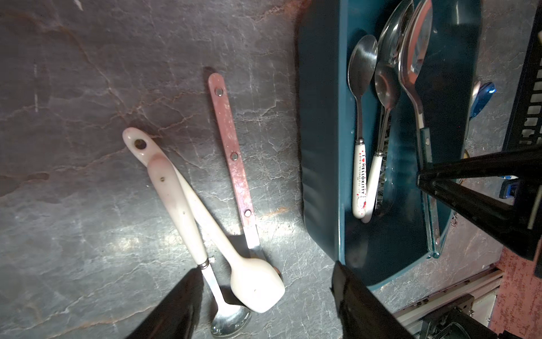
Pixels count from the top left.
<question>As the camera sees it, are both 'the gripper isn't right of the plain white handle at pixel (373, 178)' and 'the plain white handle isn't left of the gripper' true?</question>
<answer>yes</answer>
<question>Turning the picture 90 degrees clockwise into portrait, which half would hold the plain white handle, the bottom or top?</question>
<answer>bottom</answer>
